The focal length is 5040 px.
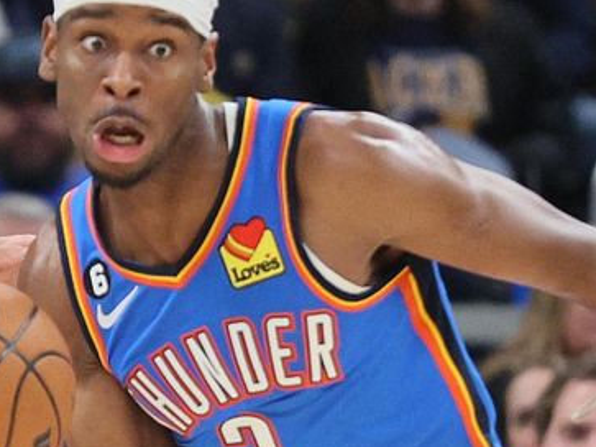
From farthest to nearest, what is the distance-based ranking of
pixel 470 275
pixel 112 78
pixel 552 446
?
pixel 470 275 → pixel 552 446 → pixel 112 78

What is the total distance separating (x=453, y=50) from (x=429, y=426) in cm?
794

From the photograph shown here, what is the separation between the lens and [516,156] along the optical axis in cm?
1662

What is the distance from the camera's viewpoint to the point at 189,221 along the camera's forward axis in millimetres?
8796

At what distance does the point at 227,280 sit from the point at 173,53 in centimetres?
41

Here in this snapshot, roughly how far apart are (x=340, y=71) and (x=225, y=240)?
25.8ft

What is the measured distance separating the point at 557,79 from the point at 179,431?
27.3 ft

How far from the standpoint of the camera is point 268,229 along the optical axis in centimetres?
873

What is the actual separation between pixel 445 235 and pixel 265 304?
35 cm

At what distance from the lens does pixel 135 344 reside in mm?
8808

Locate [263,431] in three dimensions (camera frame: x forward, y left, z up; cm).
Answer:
(885, 6, -36)

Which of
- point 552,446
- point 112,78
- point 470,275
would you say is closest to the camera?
point 112,78

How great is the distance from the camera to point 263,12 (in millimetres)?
16743

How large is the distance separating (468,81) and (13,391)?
872 centimetres

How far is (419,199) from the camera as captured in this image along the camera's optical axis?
28.2 feet

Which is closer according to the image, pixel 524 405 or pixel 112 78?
pixel 112 78

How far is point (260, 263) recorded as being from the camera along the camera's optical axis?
8.73 meters

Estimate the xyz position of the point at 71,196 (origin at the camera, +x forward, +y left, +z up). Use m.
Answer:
(9.22, 0.41, 0.05)

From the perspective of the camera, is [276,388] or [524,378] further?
[524,378]

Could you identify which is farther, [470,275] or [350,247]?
[470,275]

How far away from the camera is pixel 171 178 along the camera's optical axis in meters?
8.84

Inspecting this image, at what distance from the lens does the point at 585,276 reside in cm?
854

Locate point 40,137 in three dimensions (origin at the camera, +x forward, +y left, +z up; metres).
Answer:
(15.17, 0.78, 0.26)
